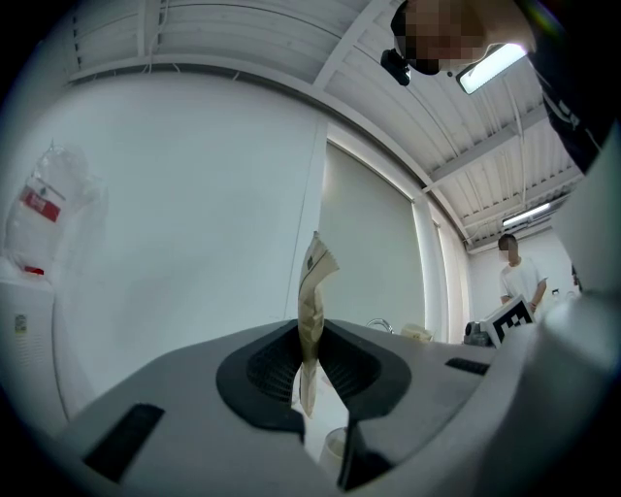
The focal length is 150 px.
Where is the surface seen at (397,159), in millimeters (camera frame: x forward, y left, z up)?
(1657, -1200, 1233)

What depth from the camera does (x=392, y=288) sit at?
1.15 m

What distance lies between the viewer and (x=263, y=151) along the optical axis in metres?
0.69

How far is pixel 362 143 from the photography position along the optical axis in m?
1.31

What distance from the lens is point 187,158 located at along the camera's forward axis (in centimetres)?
48.8

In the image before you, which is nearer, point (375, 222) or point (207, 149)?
point (207, 149)

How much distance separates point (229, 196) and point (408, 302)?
1617 millimetres

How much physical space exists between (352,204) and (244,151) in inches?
35.53

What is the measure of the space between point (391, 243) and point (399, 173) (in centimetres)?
98.4

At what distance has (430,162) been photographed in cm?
157.0

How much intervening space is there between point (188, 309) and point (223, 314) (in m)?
0.12

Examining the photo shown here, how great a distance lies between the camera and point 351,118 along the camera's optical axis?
1.17 m

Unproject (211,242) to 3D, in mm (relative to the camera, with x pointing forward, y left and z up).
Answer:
(462, 351, 24)

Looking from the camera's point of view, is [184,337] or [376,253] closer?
[184,337]

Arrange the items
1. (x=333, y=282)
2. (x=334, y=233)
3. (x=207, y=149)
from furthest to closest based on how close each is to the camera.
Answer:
(x=334, y=233) → (x=333, y=282) → (x=207, y=149)

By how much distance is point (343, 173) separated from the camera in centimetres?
126.8

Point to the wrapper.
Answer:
(312,285)

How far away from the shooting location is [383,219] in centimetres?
136.2
